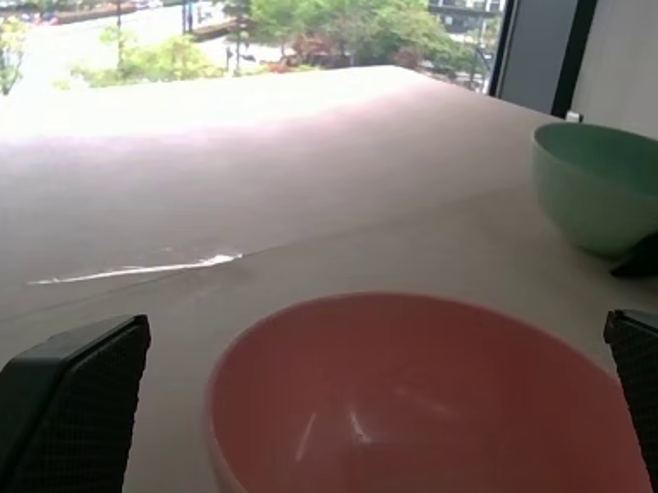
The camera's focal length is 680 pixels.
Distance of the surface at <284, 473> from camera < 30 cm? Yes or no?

Yes.

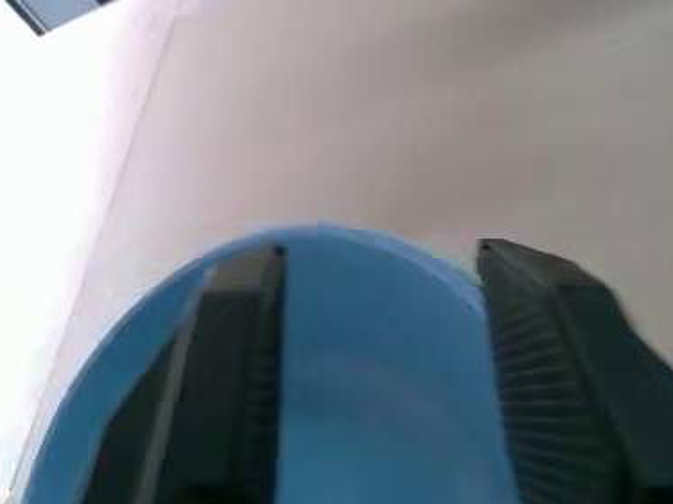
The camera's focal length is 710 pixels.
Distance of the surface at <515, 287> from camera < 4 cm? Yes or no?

No.

